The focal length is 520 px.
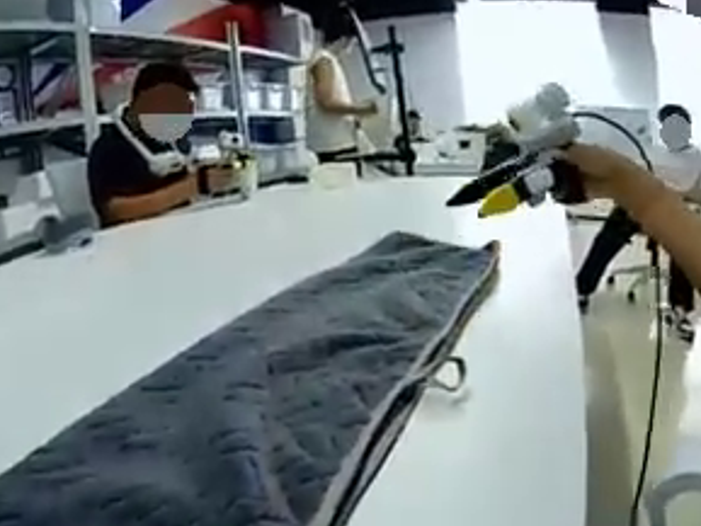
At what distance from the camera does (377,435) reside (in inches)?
10.33

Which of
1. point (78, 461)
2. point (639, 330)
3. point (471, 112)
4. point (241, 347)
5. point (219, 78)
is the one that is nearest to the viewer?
point (78, 461)

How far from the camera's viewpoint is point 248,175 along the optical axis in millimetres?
1720

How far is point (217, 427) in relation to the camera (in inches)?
10.24

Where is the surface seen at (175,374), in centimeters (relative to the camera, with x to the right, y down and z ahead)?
(-11.9, 7.4, 32.9)

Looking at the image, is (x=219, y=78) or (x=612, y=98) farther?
(x=612, y=98)

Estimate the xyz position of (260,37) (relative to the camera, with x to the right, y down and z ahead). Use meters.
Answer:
(-0.902, -2.468, 5.106)

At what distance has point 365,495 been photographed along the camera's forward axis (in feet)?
0.71

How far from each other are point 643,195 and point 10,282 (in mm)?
1012

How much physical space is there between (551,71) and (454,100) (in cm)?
124.5

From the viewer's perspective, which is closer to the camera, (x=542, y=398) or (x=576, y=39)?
(x=542, y=398)

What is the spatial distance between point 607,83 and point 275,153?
3768mm

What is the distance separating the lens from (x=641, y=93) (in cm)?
487.4

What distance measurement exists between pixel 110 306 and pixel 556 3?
6179mm

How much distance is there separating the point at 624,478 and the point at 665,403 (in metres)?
0.64

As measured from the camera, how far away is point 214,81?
4.19 metres

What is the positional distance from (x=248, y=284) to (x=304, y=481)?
396 mm

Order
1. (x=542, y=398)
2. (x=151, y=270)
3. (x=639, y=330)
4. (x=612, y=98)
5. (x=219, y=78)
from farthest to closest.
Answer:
(x=612, y=98) → (x=219, y=78) → (x=639, y=330) → (x=151, y=270) → (x=542, y=398)

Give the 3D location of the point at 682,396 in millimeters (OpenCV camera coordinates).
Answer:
(1473, 503, 1851)

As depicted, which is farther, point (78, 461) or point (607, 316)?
point (607, 316)

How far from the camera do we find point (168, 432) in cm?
25.7

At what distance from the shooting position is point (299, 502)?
7.87 inches

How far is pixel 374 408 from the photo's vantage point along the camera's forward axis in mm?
280
